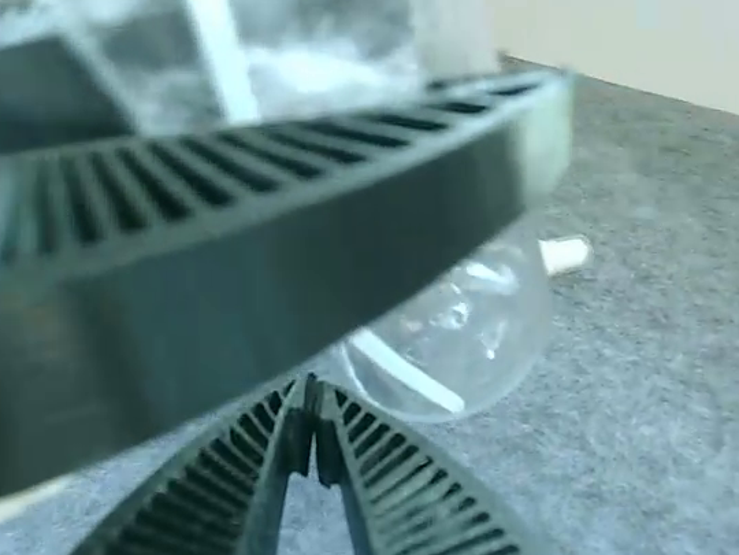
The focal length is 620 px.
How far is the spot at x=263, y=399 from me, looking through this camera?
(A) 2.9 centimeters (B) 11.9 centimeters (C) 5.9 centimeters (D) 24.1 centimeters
(B) 11.9 centimeters

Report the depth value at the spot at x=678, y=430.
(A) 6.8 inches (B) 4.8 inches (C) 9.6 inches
(C) 9.6 inches

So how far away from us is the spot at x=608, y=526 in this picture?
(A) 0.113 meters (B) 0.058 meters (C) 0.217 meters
(C) 0.217 meters

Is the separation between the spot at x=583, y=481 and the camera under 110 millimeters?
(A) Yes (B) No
(B) No

